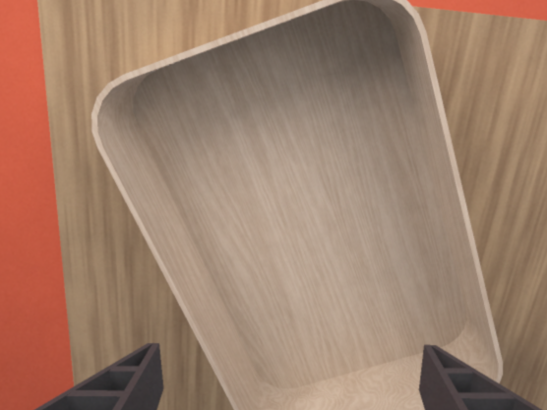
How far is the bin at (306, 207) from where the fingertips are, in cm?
13.8
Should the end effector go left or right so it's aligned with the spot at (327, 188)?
right
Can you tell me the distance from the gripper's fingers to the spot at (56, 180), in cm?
19.9
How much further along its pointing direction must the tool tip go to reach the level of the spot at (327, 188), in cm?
13.7
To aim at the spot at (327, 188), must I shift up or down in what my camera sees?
up
